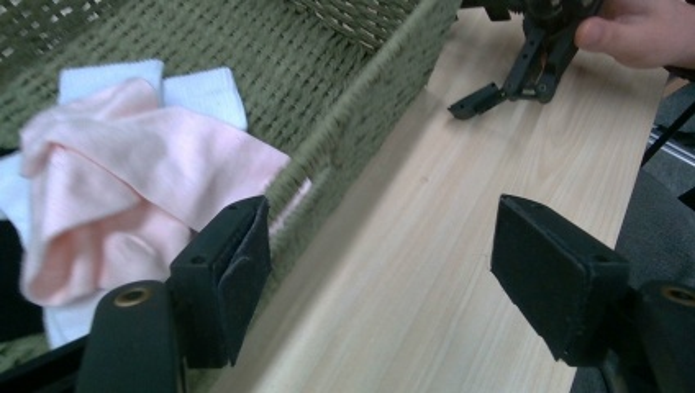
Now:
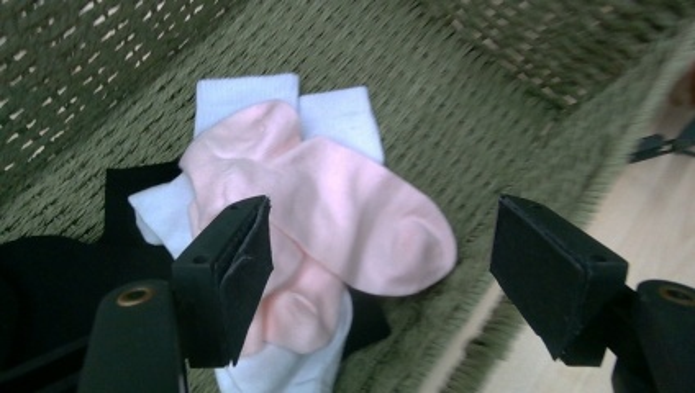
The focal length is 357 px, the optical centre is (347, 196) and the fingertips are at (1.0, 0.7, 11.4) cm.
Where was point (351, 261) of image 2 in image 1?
[199, 210]
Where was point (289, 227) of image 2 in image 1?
[118, 169]
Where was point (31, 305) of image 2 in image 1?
out of view
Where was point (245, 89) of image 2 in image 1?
[108, 74]
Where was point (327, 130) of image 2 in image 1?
[191, 106]
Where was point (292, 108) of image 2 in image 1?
[150, 85]
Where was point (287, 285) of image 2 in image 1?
[119, 225]
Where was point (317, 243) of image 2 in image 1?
[156, 189]
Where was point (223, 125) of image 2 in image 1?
[78, 101]
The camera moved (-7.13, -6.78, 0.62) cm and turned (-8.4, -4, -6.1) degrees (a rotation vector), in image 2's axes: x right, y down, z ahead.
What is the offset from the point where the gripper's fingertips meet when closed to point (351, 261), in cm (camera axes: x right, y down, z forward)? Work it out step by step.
Match in image 1: (199, 210)
Lens distortion: small
Corrected for the turn = (199, 210) rotated by (8.4, 4, 6.1) degrees = (228, 144)
Shift in x = 228 - 351 = -123 px
Pixels from centre = 228 - 347 = -119 px
Depth = (focal length * move right - pixels from centre * move ahead) / shift = (357 * (-7.13) - (-119) * 0.62) / (-123) = (-2545.41 - (-73.78)) / (-123) = -2471.63 / (-123) = 20.1 cm
Right of the camera = (x - centre x) * depth / focal length = (351 - 347) * 20.1 / 357 = 0.2 cm
Down from the camera = (y - centre y) * depth / focal length = (261 - 196) * 20.1 / 357 = 3.7 cm
From the fingertips = (right, down, depth) - fingertips = (0.2, 3.7, 20.1) - (1.0, 0.7, 11.4) = (-0.8, 3.0, 8.7) cm
Between the fingers? no
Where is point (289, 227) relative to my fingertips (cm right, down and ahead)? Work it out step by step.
Match in image 1: (118, 169)
Lens distortion: small
Corrected for the turn = (118, 169) rotated by (8.4, 4, 6.1) degrees = (153, 95)
Shift in x = 153 - 289 = -136 px
Pixels from centre = 153 - 347 = -194 px
Depth = (focal length * move right - pixels from centre * move ahead) / shift = (357 * (-7.13) - (-194) * 0.62) / (-136) = (-2545.41 - (-120.28)) / (-136) = -2425.13 / (-136) = 17.8 cm
Right of the camera = (x - centre x) * depth / focal length = (289 - 347) * 17.8 / 357 = -2.9 cm
Down from the camera = (y - centre y) * depth / focal length = (227 - 196) * 17.8 / 357 = 1.5 cm
From the fingertips = (right, down, depth) - fingertips = (-2.9, 1.5, 17.8) - (1.0, 0.7, 11.4) = (-3.9, 0.8, 6.4) cm
Between the fingers? no
